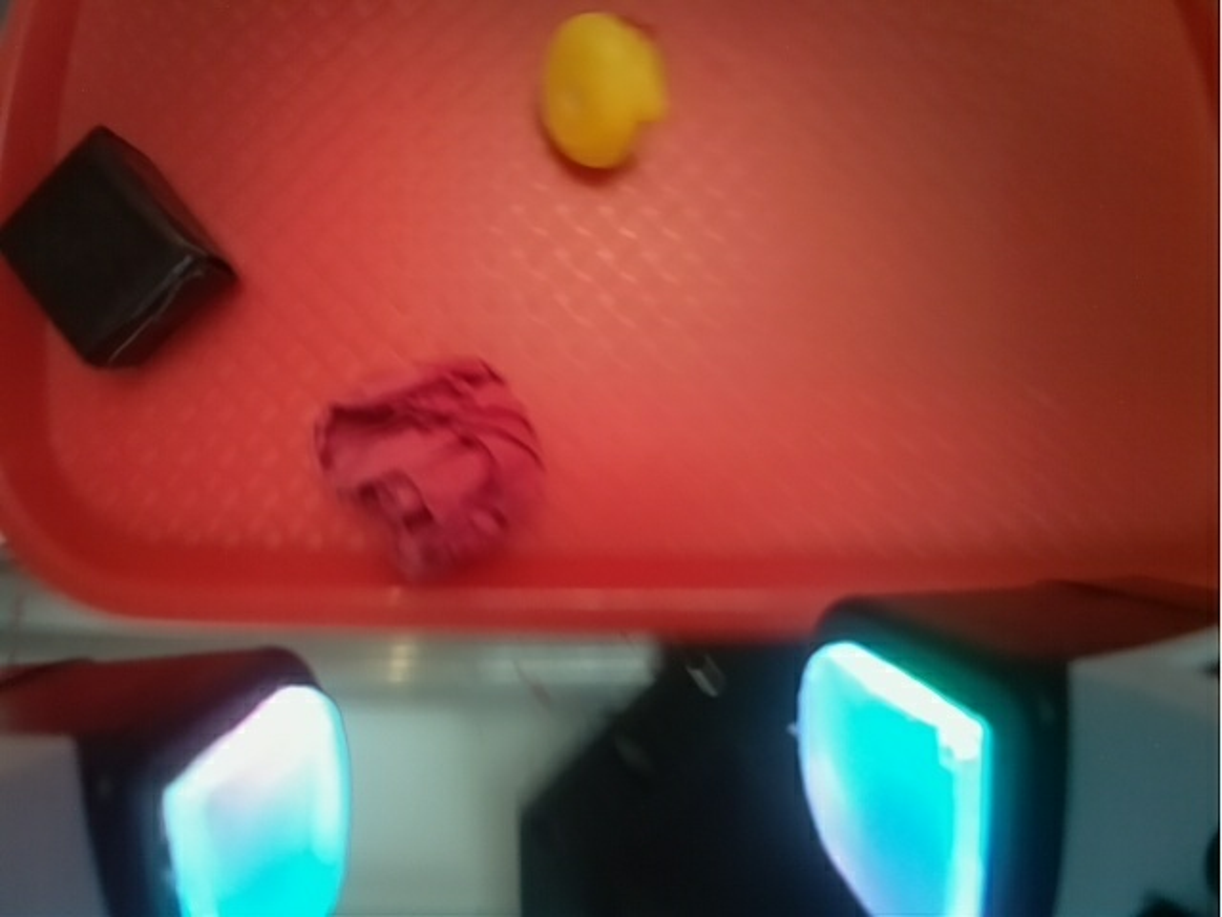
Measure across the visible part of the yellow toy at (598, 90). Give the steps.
Real size ≈ 3.2 cm
Endpoints: (541, 90), (667, 90)
Apparent size = 667 - 541 = 126 px
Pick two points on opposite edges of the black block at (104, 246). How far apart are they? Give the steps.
Real size ≈ 5.2 cm
Endpoints: (45, 178), (176, 330)
Apparent size = √((176 - 45)² + (330 - 178)²) = 201 px
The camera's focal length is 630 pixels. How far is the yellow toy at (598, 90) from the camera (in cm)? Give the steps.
Distance = focal length × real size / apparent size = 630 × 3.2 / 126 = 16.0 cm
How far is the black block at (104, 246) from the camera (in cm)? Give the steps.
Distance = focal length × real size / apparent size = 630 × 5.2 / 201 = 16.3 cm
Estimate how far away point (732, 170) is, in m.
0.172
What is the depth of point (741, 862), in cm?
15.7
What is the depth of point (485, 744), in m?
0.181
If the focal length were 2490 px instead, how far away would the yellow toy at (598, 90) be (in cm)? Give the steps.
Distance = focal length × real size / apparent size = 2490 × 3.2 / 126 = 63.2 cm
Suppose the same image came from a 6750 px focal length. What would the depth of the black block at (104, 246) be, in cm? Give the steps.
Distance = focal length × real size / apparent size = 6750 × 5.2 / 201 = 174.6 cm
